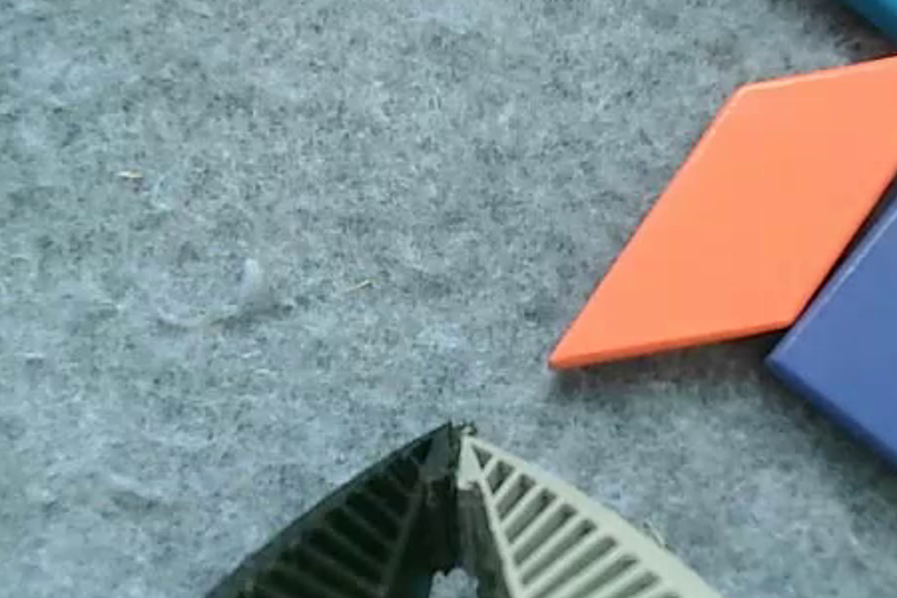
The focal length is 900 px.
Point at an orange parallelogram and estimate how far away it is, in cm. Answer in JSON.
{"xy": [768, 202], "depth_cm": 12.5}
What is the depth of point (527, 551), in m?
0.102
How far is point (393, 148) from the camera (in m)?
0.142
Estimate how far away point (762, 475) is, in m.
0.131
